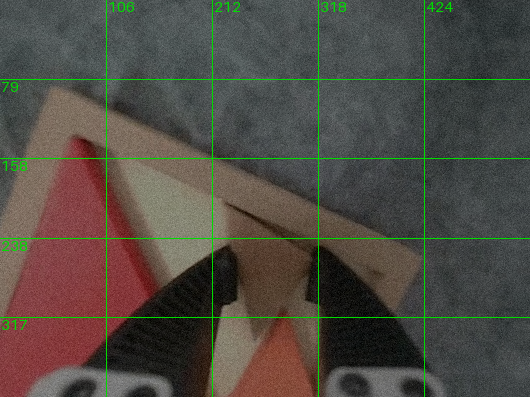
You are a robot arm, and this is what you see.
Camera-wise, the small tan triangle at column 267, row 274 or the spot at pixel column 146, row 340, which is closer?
The spot at pixel column 146, row 340

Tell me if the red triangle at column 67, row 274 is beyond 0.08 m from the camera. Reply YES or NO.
YES

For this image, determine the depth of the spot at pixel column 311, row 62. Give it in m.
Approx. 0.113 m

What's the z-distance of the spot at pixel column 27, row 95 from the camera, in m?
Approx. 0.109 m

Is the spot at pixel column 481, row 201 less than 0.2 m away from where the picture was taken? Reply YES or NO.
YES

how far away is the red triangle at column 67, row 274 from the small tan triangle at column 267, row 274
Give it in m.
Approx. 0.060 m

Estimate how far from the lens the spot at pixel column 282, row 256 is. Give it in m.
Approx. 0.120 m

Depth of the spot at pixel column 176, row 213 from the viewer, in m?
Approx. 0.119 m

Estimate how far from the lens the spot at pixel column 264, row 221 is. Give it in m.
Approx. 0.121 m

